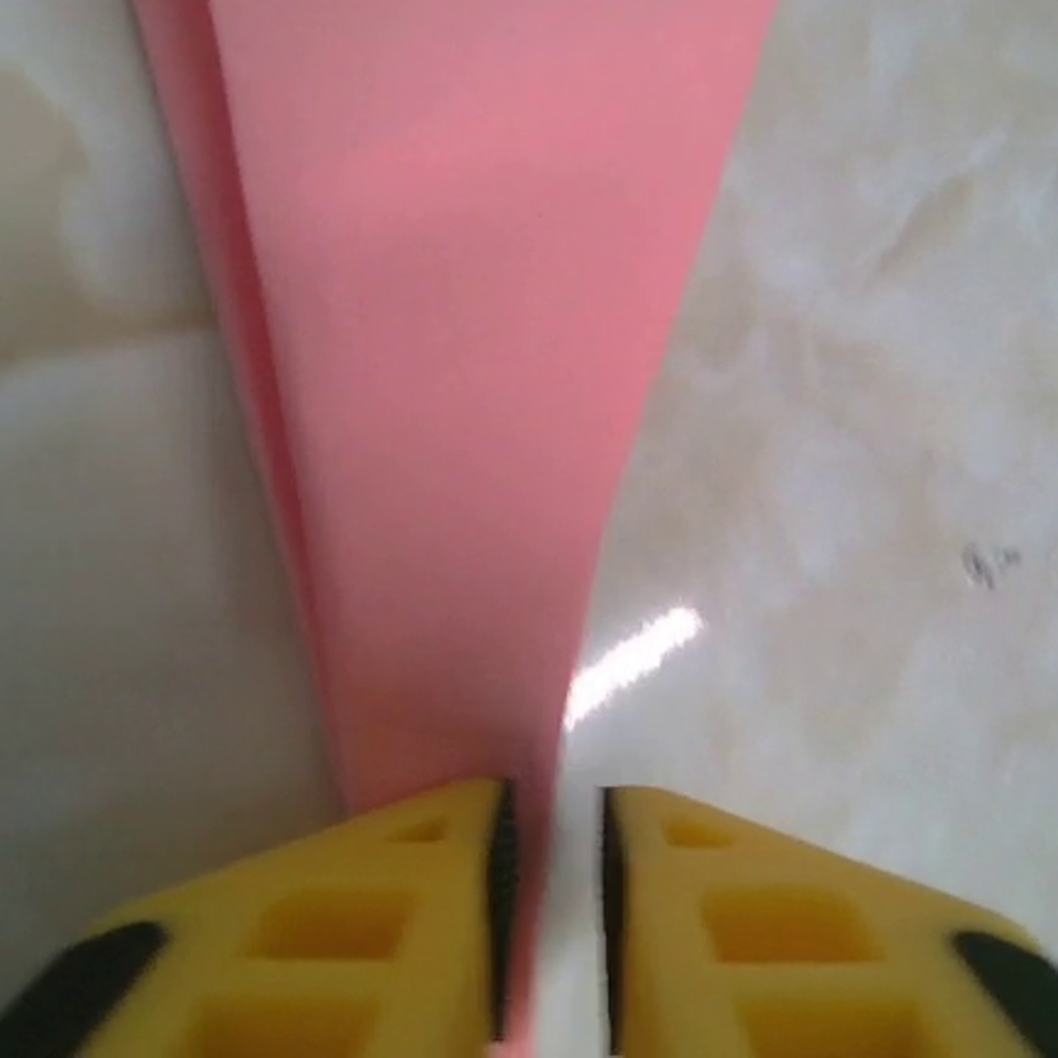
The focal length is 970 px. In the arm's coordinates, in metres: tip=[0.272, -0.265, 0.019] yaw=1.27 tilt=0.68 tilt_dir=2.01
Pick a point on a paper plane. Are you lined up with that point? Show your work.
Paper plane: pixel (482, 301)
Where the gripper would land if lowered vertically: (544, 821)
Error right in the image ≈ -0.008 m
Error up in the image ≈ 0.050 m
Image right, in the arm's axes = (cos(yaw), sin(yaw)) = (cos(1.27), sin(1.27)) = (0.296, 0.955)
Image up, in the arm's axes = (-sin(yaw), cos(yaw)) = (-0.955, 0.296)
Move = error right · image right + error up · image up = -0.008 · (0.296, 0.955) + 0.050 · (-0.955, 0.296) = (-0.050, 0.007) m
Goal = tip + move = (0.272, -0.265) + (-0.050, 0.007) = (0.222, -0.258) m
Distance to move = √((-0.050)² + 0.007²) = 0.050 m
Lined up (within 0.02 m)? 0.050 ≥ 0.02, so no
